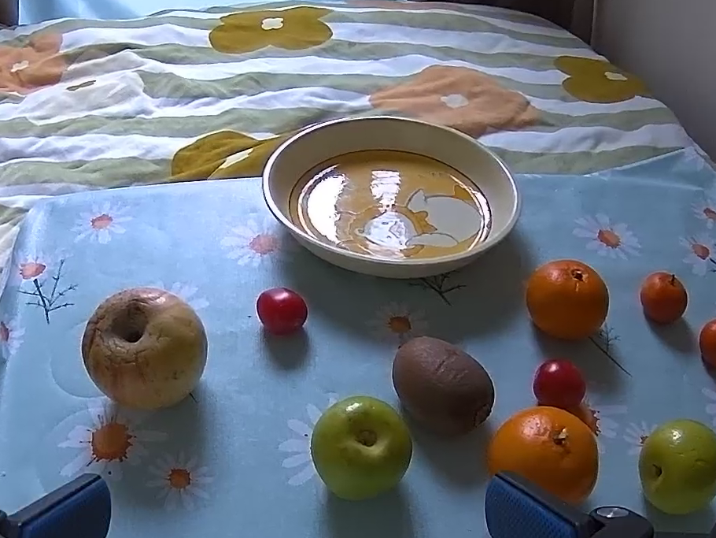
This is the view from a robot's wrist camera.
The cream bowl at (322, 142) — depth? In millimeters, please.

487 millimetres

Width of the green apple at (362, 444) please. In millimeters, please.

50 millimetres

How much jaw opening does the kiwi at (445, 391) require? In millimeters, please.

63 millimetres

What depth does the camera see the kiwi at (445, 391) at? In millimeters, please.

311 millimetres

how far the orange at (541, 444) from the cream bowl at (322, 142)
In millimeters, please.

328 millimetres

